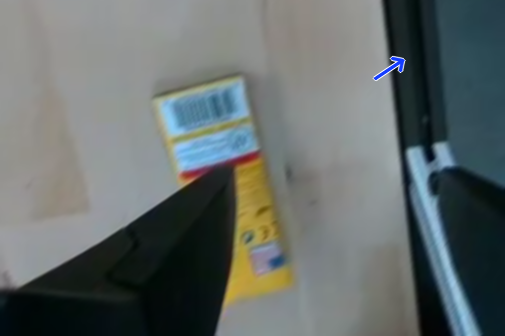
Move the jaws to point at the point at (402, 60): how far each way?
right: 0.038 meters / up: 0.002 meters

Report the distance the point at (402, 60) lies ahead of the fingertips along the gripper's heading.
0.112 meters

